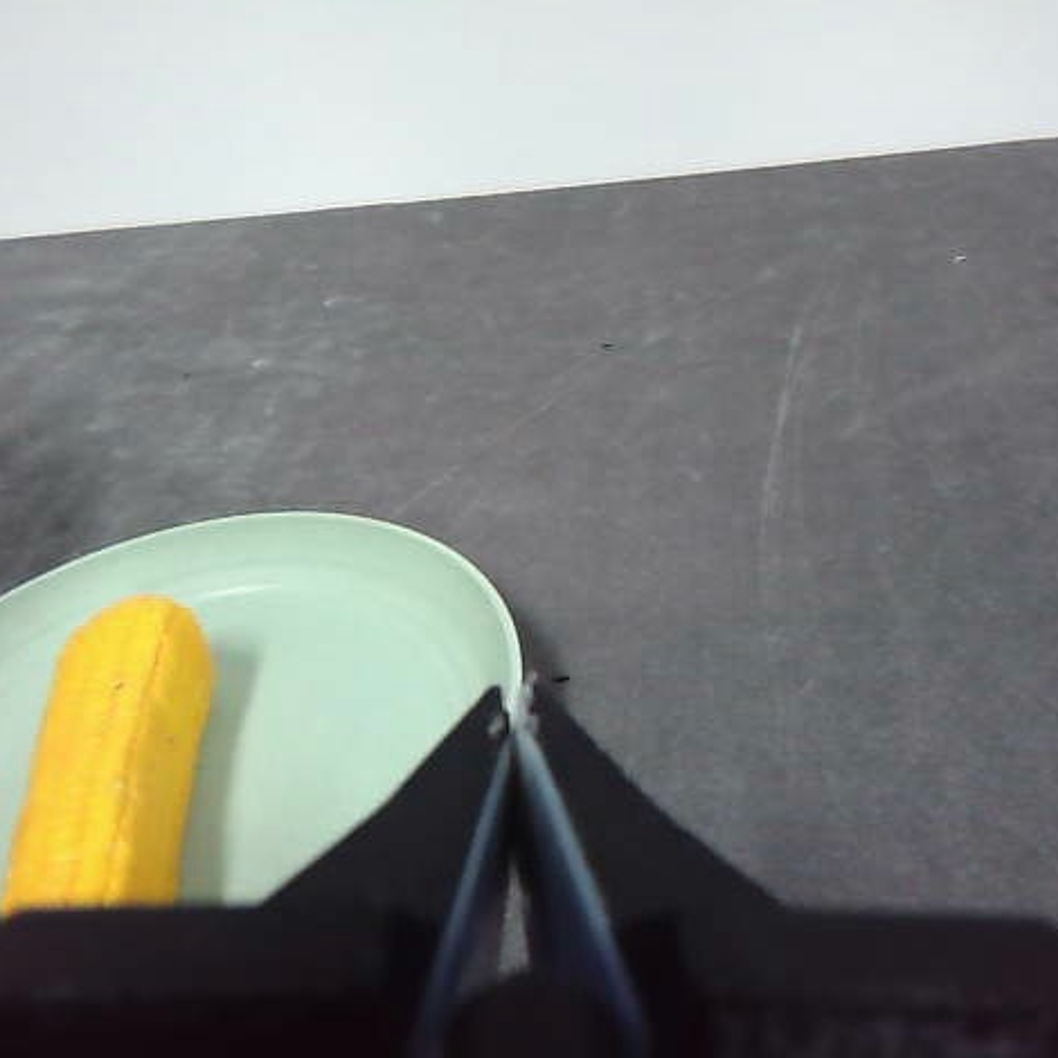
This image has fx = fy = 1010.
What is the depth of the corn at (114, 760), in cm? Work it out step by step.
True size ≈ 4.0 cm
Edge pixels: (37, 748), (193, 774)
Size in the image = √((193 − 37)² + (774 − 748)²) = 158 px
Distance = focal length × true size / size in the image = 1010 × 4.0 / 158 = 25.6 cm
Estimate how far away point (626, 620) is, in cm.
33.4
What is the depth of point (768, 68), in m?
0.70
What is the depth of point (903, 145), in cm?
72.0
